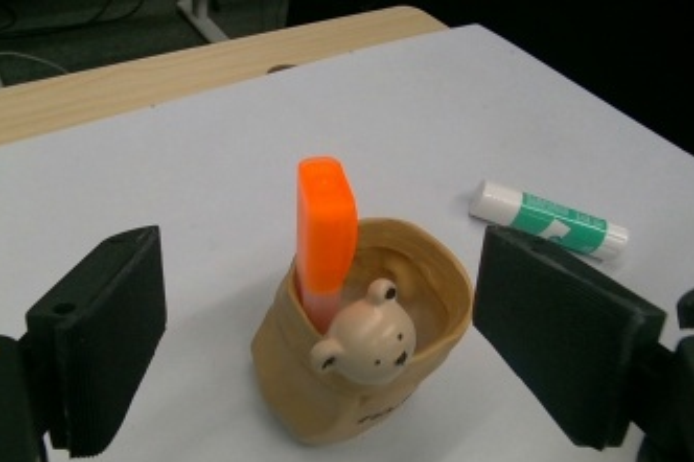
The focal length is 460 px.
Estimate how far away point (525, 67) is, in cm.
46.4
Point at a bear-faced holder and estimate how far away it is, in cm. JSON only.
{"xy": [371, 335], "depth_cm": 13.6}
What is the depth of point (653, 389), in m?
0.07
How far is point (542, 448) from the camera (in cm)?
22.4
